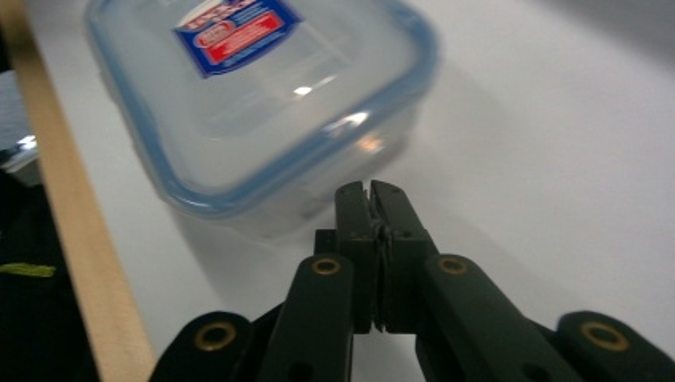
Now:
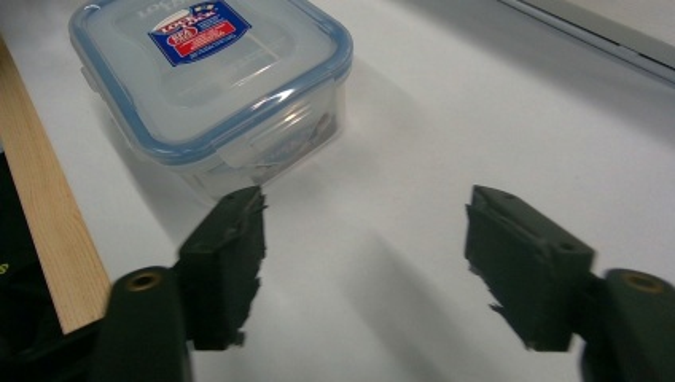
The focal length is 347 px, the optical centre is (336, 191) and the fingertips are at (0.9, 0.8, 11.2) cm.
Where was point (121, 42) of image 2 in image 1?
[142, 41]
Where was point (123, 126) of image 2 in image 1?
[145, 163]
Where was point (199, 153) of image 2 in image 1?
[242, 207]
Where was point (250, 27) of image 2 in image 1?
[302, 21]
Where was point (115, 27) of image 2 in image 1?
[135, 21]
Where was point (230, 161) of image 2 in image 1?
[281, 209]
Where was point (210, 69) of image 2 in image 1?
[253, 81]
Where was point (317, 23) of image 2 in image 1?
[393, 12]
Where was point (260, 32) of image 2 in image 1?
[316, 27]
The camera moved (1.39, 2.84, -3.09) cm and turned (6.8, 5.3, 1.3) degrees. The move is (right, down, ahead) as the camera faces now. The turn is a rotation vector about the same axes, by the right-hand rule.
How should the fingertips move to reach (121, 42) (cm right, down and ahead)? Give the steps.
Match in image 1: (142, 41)
Lens distortion: small
Corrected for the turn = (142, 41) rotated by (-6.8, -5.3, -1.3) degrees = (104, 85)
Shift in y = 85 − 42 = 43 px
Pixels from centre = 85 − 191 = -106 px
Depth = (focal length × move down − pixels from centre × move ahead) / shift = (347 × 2.84 − (-106) × (-3.09)) / 43 = (985.48 − 327.54) / 43 = 657.94 / 43 = 15.3 cm
Right of the camera ≈ -9.6 cm
Down from the camera ≈ -6.7 cm
Offset = (right, down, depth) − fingertips = (-9.6, -6.7, 15.3) − (0.9, 0.8, 11.2) = (-10.5, -7.5, 4.1) cm
If I closed now, would that point be between the fingertips? no
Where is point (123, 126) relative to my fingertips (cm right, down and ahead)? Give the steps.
Match in image 1: (145, 163)
Lens distortion: small
Corrected for the turn = (145, 163) rotated by (-6.8, -5.3, -1.3) degrees = (101, 209)
Shift in y = 209 − 126 = 83 px
Pixels from centre = 209 − 191 = 18 px
Depth = (focal length × move down − pixels from centre × move ahead) / shift = (347 × 2.84 − 18 × (-3.09)) / 83 = (985.48 − (-55.62)) / 83 = 1041.1 / 83 = 12.5 cm
Right of the camera = (x − centre x) × depth / focal length = (123 − 336) × 12.5 / 347 = -7.7 cm
Down from the camera = (y − centre y) × depth / focal length = (126 − 191) × 12.5 / 347 = -2.3 cm
Offset = (right, down, depth) − fingertips = (-7.7, -2.3, 12.5) − (0.9, 0.8, 11.2) = (-8.6, -3.1, 1.3) cm
If I closed now, would that point be between the fingertips? no
